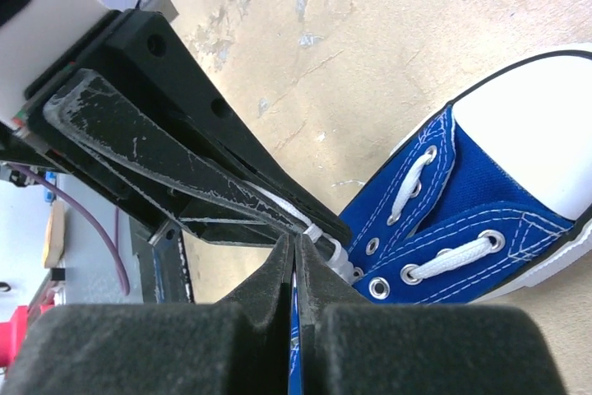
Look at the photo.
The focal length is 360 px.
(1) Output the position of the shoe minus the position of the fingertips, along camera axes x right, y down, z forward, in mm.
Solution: (80, -20, -14)
